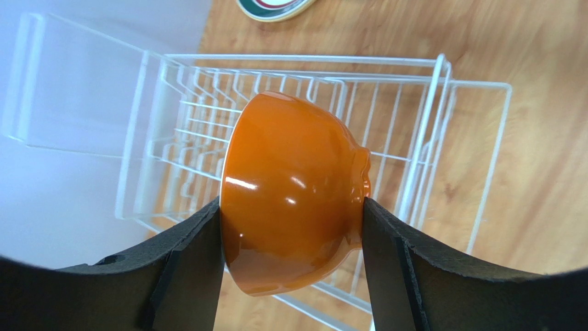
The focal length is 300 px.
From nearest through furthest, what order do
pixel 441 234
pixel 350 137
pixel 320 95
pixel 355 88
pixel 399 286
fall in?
pixel 399 286 < pixel 350 137 < pixel 441 234 < pixel 355 88 < pixel 320 95

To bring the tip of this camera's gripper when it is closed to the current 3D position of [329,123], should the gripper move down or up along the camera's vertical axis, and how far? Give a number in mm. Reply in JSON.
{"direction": "up", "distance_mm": 40}

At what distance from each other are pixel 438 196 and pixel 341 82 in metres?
0.195

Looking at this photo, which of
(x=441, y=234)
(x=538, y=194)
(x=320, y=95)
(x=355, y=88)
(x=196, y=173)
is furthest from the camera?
(x=196, y=173)

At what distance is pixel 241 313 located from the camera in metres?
0.494

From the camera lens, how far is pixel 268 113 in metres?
0.135

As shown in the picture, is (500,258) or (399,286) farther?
(500,258)

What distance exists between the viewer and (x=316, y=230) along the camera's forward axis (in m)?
0.129

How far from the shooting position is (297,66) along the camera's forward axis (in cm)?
45.5

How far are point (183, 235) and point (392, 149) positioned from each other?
326 mm

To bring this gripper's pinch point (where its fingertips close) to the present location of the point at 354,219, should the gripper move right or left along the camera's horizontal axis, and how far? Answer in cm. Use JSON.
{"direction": "right", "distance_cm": 2.7}

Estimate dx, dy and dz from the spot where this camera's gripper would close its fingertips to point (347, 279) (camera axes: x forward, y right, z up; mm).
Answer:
(251, 68, -130)

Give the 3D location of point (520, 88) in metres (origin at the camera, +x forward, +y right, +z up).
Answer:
(0.309, 0.233, 0.083)

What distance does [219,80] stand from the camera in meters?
0.538

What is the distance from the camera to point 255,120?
0.431 ft

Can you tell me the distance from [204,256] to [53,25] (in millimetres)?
477

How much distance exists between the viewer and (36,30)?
387mm

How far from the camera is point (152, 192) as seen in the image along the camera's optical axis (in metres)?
0.610

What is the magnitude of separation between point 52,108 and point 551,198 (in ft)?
2.082

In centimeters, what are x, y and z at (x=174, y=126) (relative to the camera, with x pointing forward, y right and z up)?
(52.5, -21.9, 7.4)

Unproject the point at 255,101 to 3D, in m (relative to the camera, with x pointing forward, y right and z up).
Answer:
(0.139, -0.020, 0.031)

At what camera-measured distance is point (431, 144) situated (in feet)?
1.141

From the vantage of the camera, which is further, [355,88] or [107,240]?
[107,240]

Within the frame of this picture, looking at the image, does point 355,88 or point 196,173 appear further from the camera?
point 196,173

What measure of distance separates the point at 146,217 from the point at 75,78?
0.291 meters

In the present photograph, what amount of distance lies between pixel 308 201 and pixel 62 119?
0.487 metres

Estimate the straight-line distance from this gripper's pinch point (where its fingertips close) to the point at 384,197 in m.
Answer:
0.256
